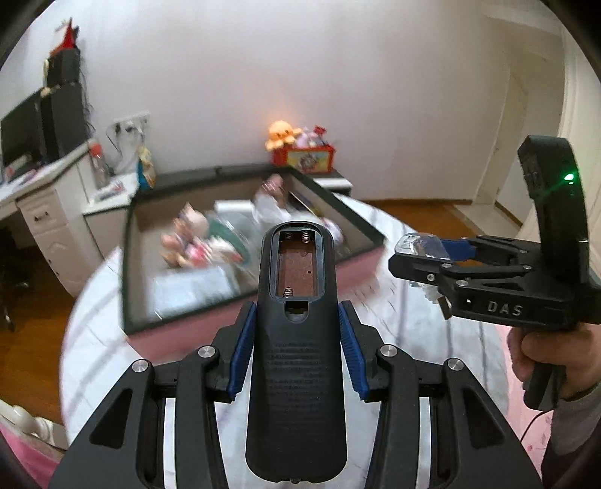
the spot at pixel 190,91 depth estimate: 37 inches
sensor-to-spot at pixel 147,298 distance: 8 inches
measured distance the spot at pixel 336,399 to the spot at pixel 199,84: 54 inches
